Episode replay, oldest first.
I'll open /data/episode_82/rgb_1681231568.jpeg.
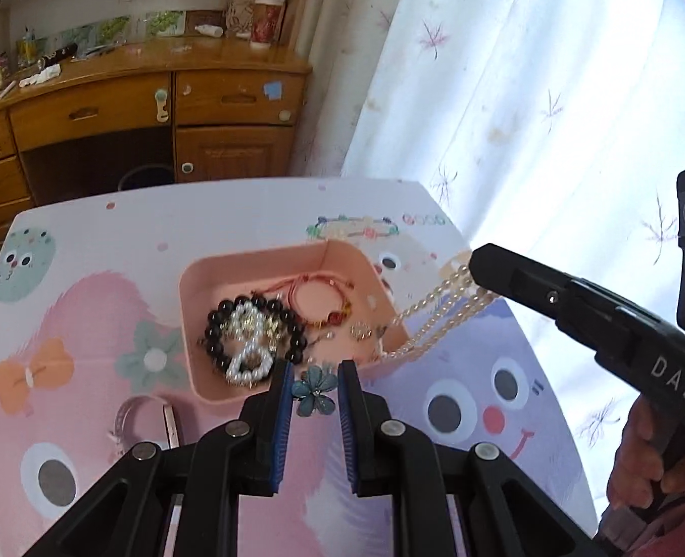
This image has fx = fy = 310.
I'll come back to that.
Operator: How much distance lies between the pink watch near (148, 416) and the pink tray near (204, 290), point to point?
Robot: Around 5.1 inches, point to point.
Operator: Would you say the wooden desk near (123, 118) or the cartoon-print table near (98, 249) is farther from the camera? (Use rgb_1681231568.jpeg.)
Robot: Looks like the wooden desk.
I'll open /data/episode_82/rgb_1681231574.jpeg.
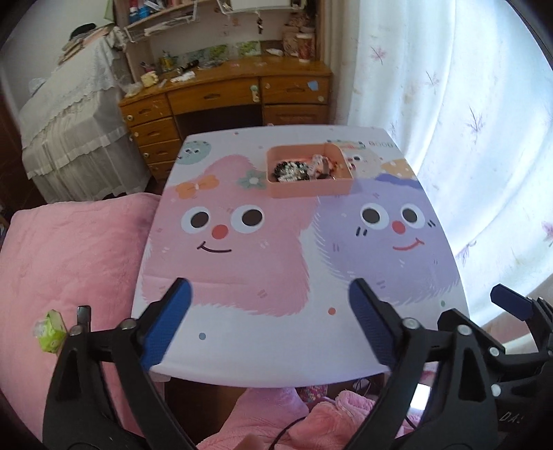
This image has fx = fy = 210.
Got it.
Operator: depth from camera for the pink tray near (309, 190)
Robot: It's 17.2 inches away.
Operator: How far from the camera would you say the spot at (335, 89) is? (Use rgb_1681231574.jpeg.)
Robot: 34.4 inches.
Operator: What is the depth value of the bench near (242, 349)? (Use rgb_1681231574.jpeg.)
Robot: It's 11.2 inches away.
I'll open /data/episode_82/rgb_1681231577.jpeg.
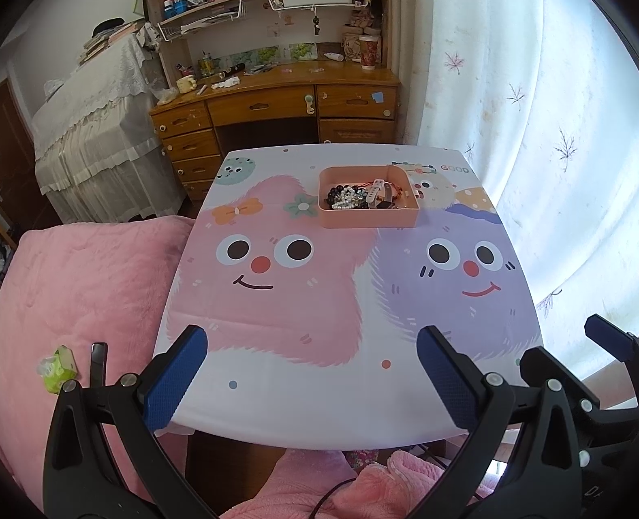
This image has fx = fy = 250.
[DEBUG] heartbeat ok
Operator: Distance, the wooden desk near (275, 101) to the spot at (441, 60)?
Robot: Best guess: 27.4 inches.
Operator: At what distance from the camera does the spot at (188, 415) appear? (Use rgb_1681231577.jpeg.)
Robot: Somewhere near 10.9 inches.
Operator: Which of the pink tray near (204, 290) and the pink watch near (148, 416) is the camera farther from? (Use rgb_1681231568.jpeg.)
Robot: The pink tray sits farther back.
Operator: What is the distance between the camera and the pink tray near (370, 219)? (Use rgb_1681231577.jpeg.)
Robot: Close to 16.9 inches.
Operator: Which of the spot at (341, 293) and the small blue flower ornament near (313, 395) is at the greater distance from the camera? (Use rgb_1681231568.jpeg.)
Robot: I think the spot at (341, 293).
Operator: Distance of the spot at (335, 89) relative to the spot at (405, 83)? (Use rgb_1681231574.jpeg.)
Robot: Looks like 21.3 inches.
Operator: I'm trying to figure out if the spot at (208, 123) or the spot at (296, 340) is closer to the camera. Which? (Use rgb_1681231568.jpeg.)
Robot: The spot at (296, 340) sits closer.
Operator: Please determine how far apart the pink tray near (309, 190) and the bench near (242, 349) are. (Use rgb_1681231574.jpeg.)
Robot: It's about 12.9 inches.
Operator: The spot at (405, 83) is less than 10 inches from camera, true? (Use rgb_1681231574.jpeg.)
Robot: no
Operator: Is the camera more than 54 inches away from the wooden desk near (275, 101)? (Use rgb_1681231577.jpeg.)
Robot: no
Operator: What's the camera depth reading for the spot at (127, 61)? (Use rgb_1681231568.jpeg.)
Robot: Depth: 19.8 inches.
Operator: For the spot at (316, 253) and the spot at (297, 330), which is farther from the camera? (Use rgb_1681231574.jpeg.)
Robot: It's the spot at (316, 253).
